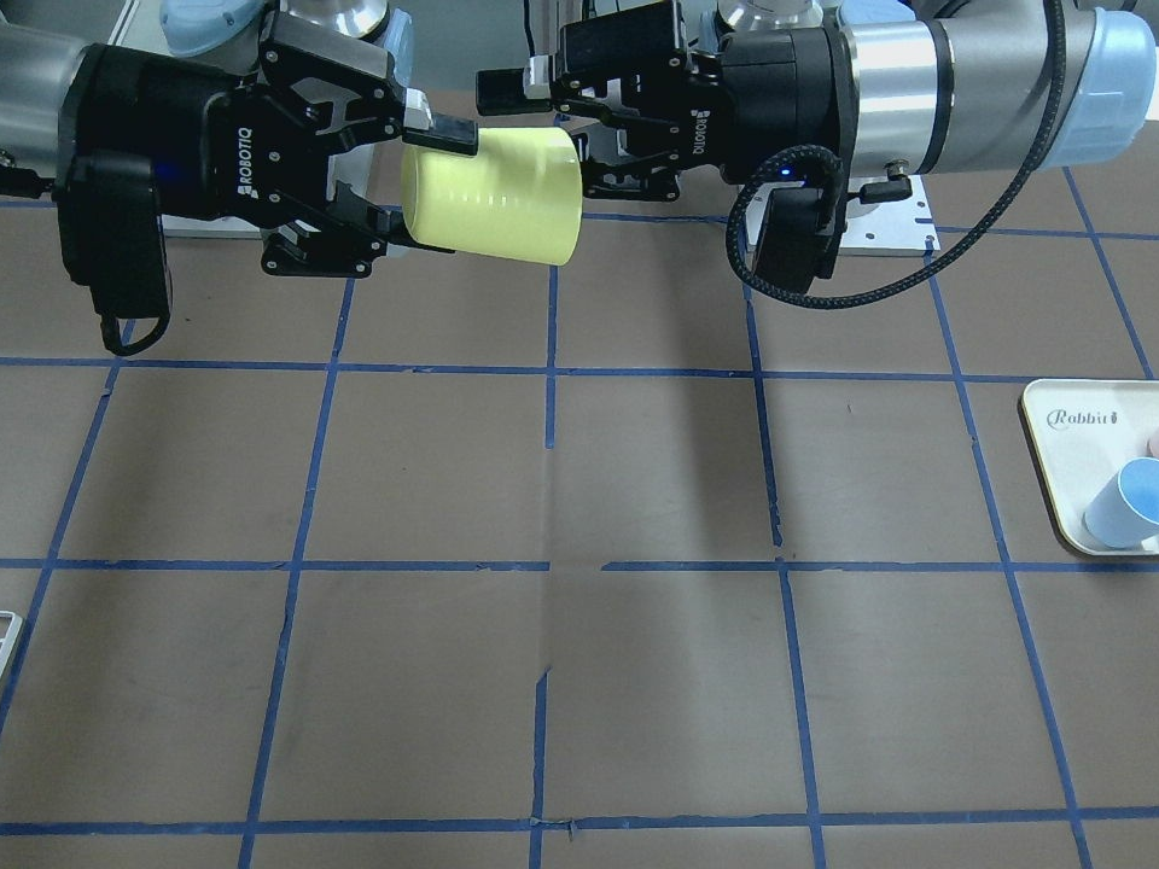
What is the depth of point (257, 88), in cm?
39.6
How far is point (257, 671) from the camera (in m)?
0.789
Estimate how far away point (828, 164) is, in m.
0.445
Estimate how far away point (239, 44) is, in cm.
90.0
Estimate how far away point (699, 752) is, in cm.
77.0
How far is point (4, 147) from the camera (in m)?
0.375
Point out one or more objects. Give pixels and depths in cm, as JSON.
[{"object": "cream rabbit tray", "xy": [1082, 432], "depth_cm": 95.4}]
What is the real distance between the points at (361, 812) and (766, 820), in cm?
35.4
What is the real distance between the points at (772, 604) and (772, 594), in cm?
1.3
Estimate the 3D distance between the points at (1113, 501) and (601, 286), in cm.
60.4
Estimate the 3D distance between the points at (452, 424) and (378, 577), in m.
0.189
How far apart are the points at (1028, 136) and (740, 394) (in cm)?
56.5
